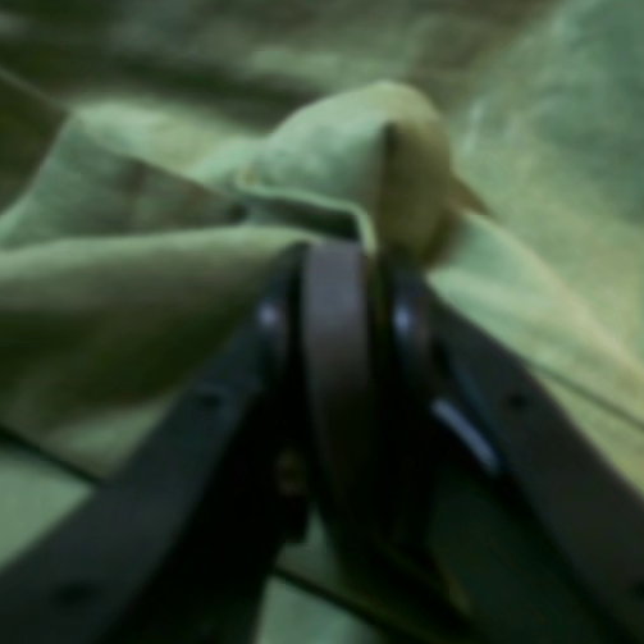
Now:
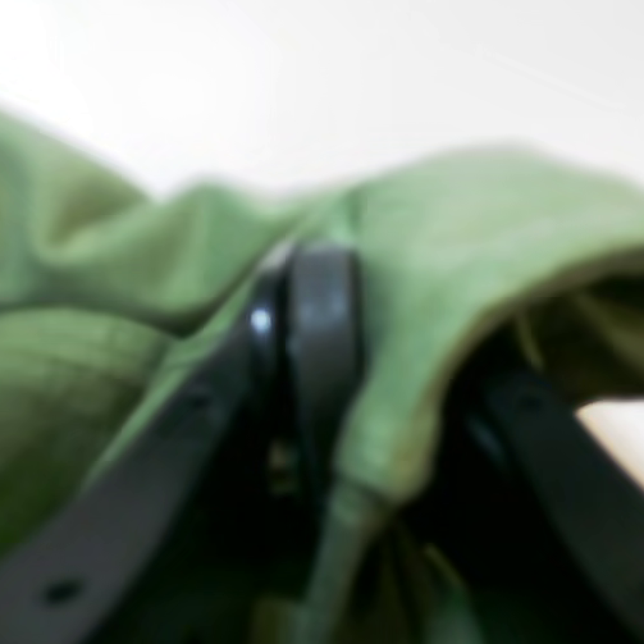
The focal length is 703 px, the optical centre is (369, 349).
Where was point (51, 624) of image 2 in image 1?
on the gripper
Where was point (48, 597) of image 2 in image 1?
on the gripper
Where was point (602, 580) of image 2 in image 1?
on the gripper
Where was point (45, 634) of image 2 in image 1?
on the gripper
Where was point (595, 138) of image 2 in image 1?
out of view
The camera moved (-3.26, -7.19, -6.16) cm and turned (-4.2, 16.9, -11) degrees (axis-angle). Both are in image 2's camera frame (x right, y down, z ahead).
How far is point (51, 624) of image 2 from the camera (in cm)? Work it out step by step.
Same point in image 1: it moves with the camera, so can't triangulate
Depth by eye: about 5.4 cm
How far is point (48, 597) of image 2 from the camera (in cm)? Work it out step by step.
Same point in image 1: it moves with the camera, so can't triangulate
Depth by eye: about 5.8 cm
